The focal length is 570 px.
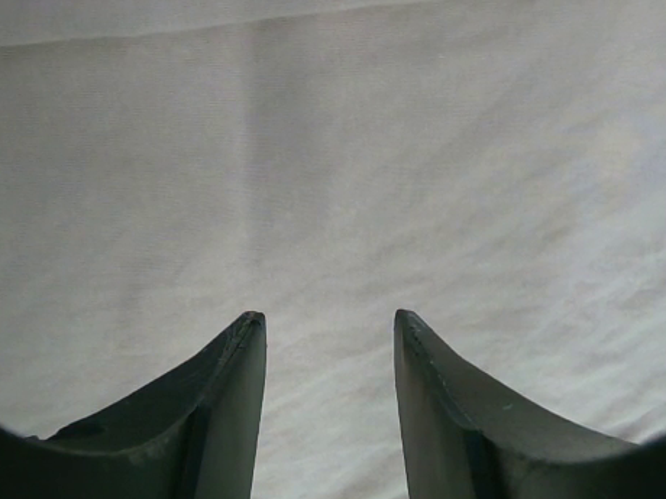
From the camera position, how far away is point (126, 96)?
0.176 metres

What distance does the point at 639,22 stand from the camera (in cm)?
22.4

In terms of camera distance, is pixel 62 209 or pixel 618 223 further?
pixel 618 223

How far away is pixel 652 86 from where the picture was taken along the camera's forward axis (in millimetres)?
238

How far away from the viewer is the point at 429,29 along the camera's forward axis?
199 mm

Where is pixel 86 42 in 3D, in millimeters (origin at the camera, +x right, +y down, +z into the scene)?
(-74, -62, 167)

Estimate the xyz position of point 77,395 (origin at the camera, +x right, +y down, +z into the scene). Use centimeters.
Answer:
(-9.6, 5.5, 21.0)

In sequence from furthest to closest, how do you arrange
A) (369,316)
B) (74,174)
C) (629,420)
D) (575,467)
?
(629,420) > (369,316) > (74,174) > (575,467)

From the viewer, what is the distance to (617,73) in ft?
0.756

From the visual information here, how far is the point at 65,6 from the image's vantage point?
16.2 centimetres

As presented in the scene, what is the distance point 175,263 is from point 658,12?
21.2 cm

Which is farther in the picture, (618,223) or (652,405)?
(652,405)

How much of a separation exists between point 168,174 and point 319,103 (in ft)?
0.187

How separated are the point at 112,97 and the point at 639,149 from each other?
216 mm

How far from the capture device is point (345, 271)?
8.90 inches

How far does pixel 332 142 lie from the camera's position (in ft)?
0.668

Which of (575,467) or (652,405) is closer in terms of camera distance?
(575,467)

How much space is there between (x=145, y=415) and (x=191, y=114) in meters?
0.126

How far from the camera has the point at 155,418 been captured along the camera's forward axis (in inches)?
3.11

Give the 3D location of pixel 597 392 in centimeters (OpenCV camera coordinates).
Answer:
(14.2, 7.7, 30.4)

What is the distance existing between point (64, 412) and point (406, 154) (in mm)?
162

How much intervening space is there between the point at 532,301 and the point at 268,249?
0.426 feet

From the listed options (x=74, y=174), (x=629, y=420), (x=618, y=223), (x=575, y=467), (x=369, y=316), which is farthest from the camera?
(x=629, y=420)
